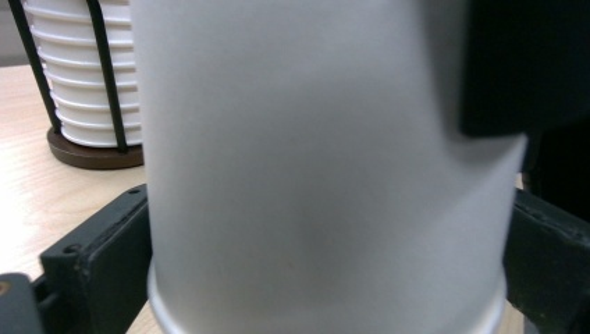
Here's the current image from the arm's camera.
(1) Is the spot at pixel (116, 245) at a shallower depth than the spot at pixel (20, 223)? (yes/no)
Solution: Yes
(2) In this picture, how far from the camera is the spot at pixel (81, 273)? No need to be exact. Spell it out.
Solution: Five centimetres
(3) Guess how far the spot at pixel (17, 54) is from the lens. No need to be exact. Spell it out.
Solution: One hundred thirty-two centimetres
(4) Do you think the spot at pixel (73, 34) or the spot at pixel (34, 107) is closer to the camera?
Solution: The spot at pixel (73, 34)
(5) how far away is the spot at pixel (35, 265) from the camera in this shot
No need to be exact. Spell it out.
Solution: Sixteen centimetres
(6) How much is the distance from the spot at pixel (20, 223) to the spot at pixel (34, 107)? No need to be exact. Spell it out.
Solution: Nineteen centimetres
